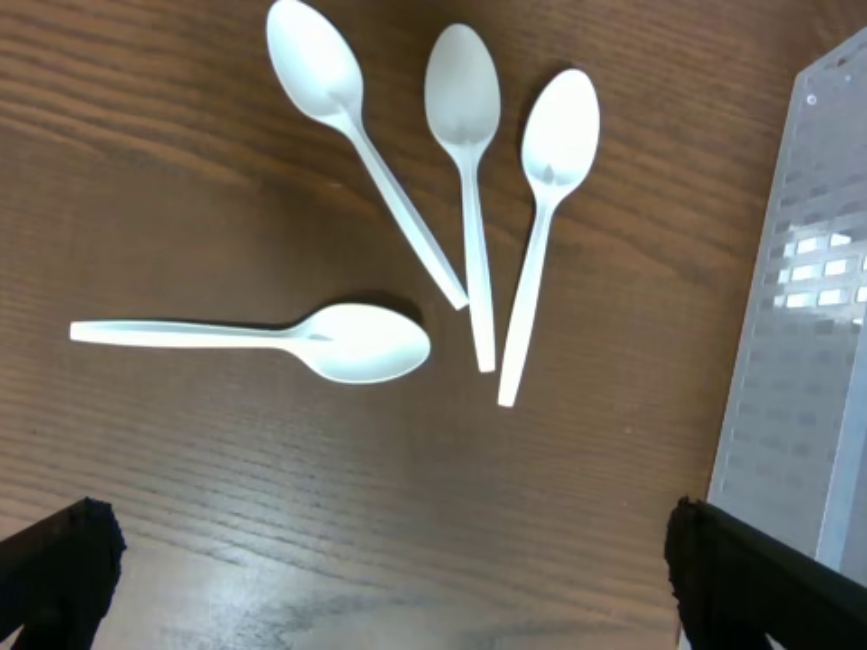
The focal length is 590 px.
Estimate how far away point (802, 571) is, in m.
0.067
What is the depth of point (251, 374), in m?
0.284
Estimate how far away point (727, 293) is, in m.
0.310
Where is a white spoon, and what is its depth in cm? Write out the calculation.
Location: (356, 342)
Edges: (103, 343), (428, 343)
Size in the image = 428 - 103 = 325 px
Physical size: about 15.4 cm
Depth = focal length * physical size / size in the image = 590 * 15.4 / 325 = 28.0 cm
